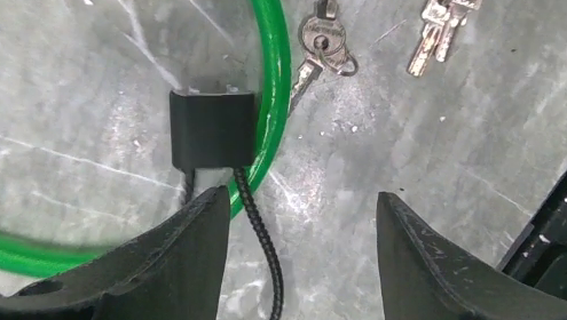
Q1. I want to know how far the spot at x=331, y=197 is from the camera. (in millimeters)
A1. 245 millimeters

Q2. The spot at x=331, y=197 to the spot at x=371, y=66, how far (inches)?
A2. 2.6 inches

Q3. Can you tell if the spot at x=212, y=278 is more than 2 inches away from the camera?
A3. yep

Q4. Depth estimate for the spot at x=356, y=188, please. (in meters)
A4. 0.245 meters

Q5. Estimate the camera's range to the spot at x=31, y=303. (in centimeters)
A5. 6.7 centimeters

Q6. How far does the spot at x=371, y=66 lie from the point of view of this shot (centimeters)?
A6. 22.4 centimeters

